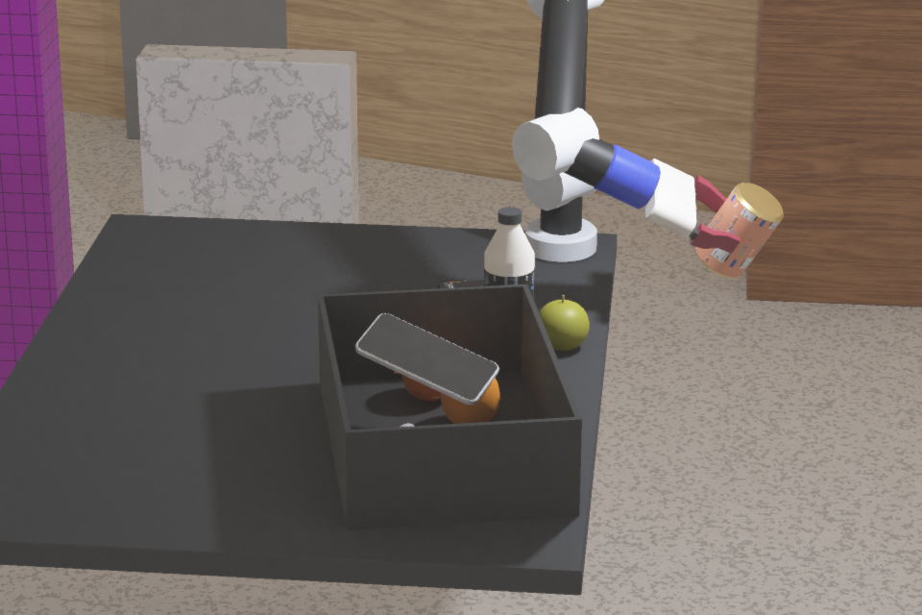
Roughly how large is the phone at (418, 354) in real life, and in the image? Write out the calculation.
Physical span ≈ 16.0 cm
Edge pixels: (367, 330), (487, 386)
Span in the image = sqrt((487 - 367)^2 + (386 - 330)^2) = 132 px
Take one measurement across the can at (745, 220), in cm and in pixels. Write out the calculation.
Physical span ≈ 12.7 cm
Edge pixels: (710, 270), (767, 191)
Span in the image = sqrt((767 - 710)^2 + (270 - 191)^2) = 97 px
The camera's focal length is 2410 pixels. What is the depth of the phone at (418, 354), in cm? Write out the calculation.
Depth = focal length * physical span / span in the image = 2410 * 16.0 / 132 = 292.1 cm
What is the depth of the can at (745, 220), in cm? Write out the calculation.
Depth = focal length * physical span / span in the image = 2410 * 12.7 / 97 = 315.5 cm
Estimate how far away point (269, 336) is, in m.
3.125
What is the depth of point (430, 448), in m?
2.626
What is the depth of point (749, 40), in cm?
556.6
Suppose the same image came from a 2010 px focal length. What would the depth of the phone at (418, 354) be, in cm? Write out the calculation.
Depth = focal length * physical span / span in the image = 2010 * 16.0 / 132 = 243.6 cm
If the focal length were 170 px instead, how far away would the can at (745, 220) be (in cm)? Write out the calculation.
Depth = focal length * physical span / span in the image = 170 * 12.7 / 97 = 22.3 cm
